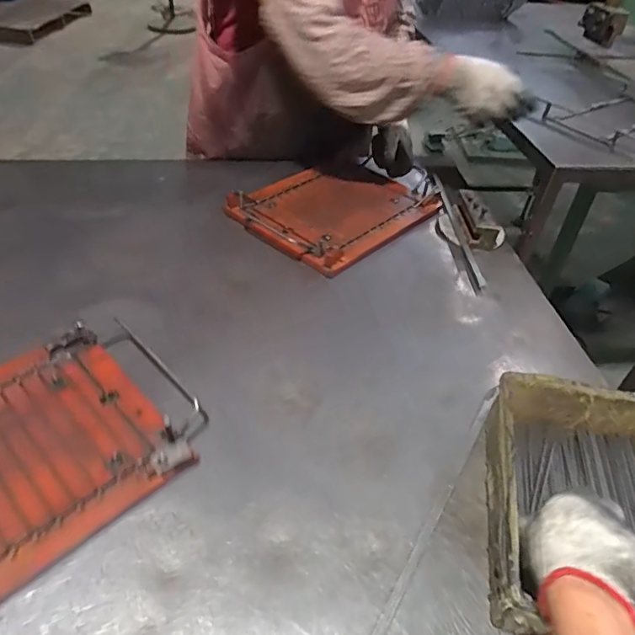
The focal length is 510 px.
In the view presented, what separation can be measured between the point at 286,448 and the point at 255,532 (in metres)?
0.096

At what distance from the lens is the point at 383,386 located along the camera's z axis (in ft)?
2.035

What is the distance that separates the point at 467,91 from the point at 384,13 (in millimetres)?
233

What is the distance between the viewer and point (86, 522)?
18.61 inches

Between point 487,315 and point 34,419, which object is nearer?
point 34,419

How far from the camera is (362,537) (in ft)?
1.588

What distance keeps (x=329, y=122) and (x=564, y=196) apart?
1.007 m

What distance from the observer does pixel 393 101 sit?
2.650 ft

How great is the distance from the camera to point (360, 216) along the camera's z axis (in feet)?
2.829

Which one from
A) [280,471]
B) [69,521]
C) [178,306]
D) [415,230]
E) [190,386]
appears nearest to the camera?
[69,521]

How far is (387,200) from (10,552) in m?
0.737

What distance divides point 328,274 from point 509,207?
144.2 centimetres

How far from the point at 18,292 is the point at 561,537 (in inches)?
27.38

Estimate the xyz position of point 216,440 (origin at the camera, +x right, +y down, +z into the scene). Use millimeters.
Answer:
(-108, 132, 553)

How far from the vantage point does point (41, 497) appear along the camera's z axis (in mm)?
482

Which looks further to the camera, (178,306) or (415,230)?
(415,230)

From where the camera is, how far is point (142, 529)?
47.6 cm

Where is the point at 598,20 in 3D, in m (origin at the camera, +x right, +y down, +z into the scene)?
(0.664, -0.702, 1.217)

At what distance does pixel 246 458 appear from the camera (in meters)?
0.539

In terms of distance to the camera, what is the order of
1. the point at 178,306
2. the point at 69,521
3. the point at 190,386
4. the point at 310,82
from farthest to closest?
the point at 310,82 > the point at 178,306 > the point at 190,386 > the point at 69,521

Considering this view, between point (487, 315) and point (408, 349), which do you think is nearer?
point (408, 349)

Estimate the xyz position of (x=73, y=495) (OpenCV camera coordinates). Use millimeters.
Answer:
(-229, 168, 484)

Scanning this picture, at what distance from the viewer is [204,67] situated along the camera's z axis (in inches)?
34.03
